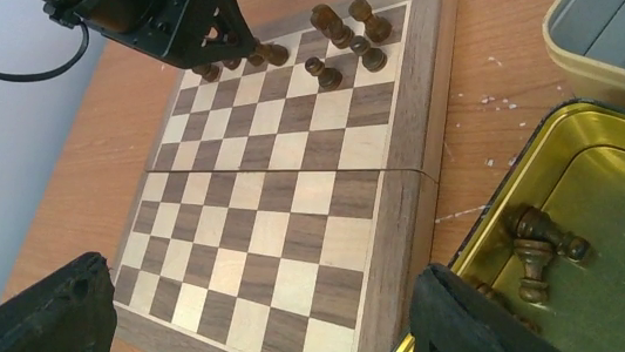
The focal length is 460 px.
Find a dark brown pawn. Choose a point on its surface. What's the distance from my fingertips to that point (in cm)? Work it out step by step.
Where the fingertips would meet: pixel (267, 278), depth ≈ 9.6 cm
Dark brown pawn: pixel (328, 76), depth ≈ 31.8 cm
Forward = object depth - fingertip depth = 31.8 - 9.6 = 22.2 cm
Right of the fingertips ≈ 4.6 cm
Down from the fingertips ≈ -6.4 cm
Straight-line distance = √(forward² + right² + down²) = √(22.2² + 4.6² + (-6.4)²) = 23.6 cm
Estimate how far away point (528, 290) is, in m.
0.205
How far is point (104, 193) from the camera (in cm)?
54.6
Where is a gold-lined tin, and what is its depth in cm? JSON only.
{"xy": [573, 171], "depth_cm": 22.0}
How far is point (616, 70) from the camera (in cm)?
17.6
